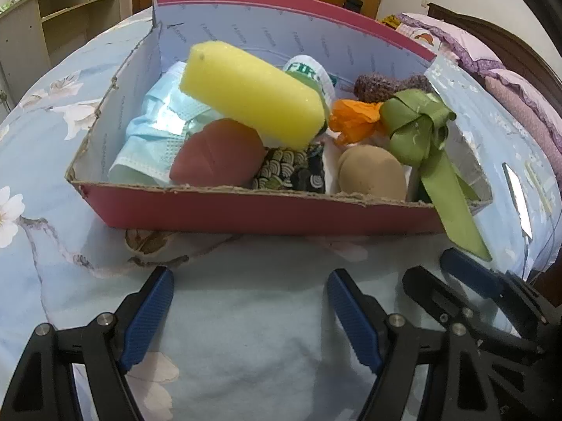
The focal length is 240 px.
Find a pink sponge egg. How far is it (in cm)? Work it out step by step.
Location: (225, 154)
Endpoints: (178, 152), (265, 152)
Apparent size = 265 - 178 = 87 px
Actual size ≈ 4.5 cm
Depth = focal length · actual size / apparent size = 240 · 4.5 / 87 = 12.4 cm
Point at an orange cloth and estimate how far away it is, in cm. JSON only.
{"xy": [355, 120], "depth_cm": 13.9}
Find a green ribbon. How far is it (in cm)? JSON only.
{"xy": [414, 117], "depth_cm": 11.4}
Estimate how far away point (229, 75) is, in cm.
9.0
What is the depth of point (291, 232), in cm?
12.4
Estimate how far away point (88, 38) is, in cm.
130.8
